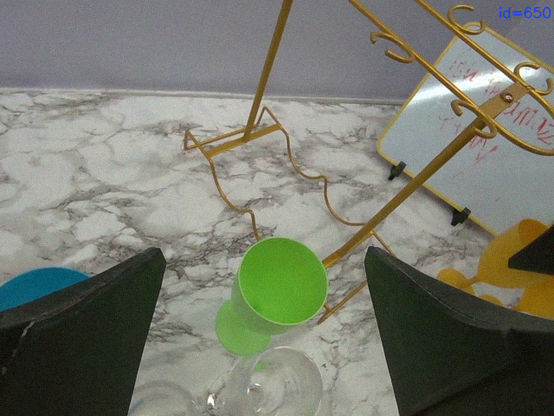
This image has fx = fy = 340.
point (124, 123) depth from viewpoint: 546 mm
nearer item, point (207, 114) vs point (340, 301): Point (340, 301)
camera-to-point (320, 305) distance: 299 mm
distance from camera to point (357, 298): 507 mm
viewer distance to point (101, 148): 507 mm
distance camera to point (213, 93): 643 mm
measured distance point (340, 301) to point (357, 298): 31 mm
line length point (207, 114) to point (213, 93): 58 mm
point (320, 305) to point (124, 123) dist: 441 mm
